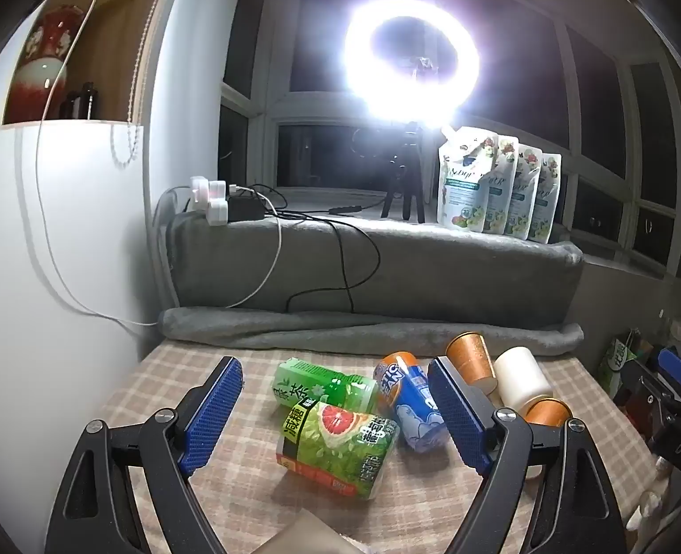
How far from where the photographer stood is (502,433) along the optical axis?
2.42 inches

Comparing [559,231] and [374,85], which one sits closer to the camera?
[374,85]

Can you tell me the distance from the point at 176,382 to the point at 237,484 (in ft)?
0.634

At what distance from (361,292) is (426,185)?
2.843 ft

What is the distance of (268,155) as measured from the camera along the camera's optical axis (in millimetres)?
1067

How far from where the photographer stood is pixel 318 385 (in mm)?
289

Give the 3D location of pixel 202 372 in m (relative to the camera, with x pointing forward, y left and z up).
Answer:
(0.356, 0.208, -0.144)

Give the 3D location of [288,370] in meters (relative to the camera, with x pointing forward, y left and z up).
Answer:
(0.305, 0.061, -0.110)

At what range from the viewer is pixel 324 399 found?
0.915ft

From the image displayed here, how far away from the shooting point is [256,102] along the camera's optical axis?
93.7cm

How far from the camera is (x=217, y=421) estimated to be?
83mm

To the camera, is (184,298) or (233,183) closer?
(184,298)

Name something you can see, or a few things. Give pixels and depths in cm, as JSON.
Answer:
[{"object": "blue-orange bottle", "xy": [411, 403], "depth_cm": 26.8}, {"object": "white cup", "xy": [522, 379], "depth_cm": 28.3}]

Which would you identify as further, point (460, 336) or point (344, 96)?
point (344, 96)

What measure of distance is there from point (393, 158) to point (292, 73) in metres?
0.890

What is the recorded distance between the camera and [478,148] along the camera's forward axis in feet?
1.522

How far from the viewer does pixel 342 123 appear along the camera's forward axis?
3.398 ft

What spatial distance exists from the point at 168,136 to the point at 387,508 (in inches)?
27.13
